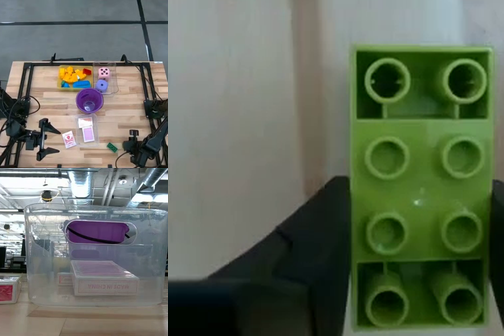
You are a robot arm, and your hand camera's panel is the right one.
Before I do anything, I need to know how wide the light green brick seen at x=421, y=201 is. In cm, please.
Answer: My estimate is 3 cm.
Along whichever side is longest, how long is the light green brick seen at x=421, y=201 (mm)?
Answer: I make the light green brick seen at x=421, y=201 about 63 mm.
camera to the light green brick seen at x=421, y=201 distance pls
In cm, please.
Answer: It's about 9 cm away.
